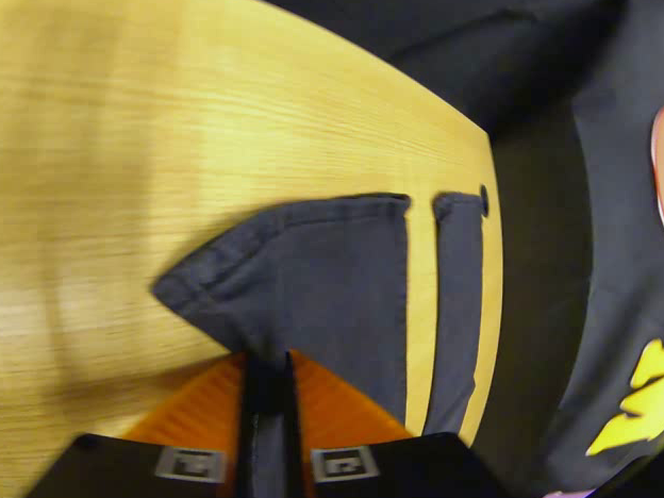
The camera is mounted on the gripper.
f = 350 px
Prompt: Is the point at (20, 332) in front of the point at (193, 278), as seen from the camera? Write 1 for yes and 0 for no.
Response: 1

Prompt: Can you tell me which is farther away, the point at (345, 99) or the point at (416, 365)?
Response: The point at (416, 365)

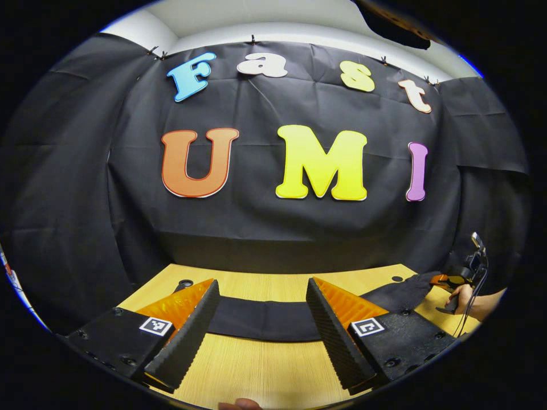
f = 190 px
Prompt: Is the point at (280, 289) in front of the point at (176, 255), as seen from the camera? Write 1 for yes and 0 for no.
Response: 1

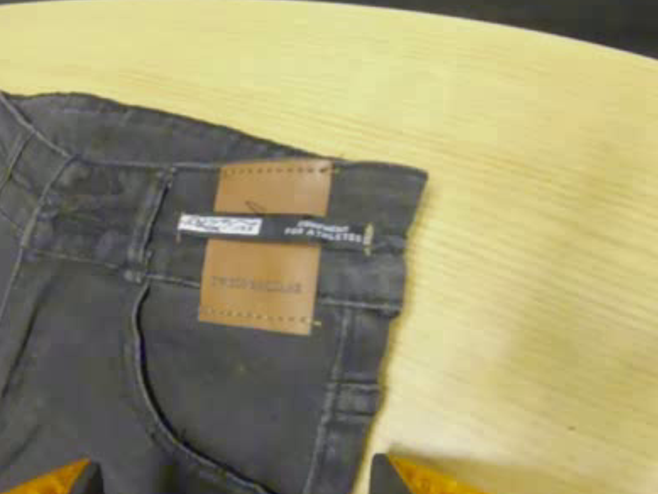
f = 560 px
Prompt: Is the point at (232, 0) in front of the point at (234, 393), as seen from the camera? Write 1 for yes and 0 for no.
Response: 0

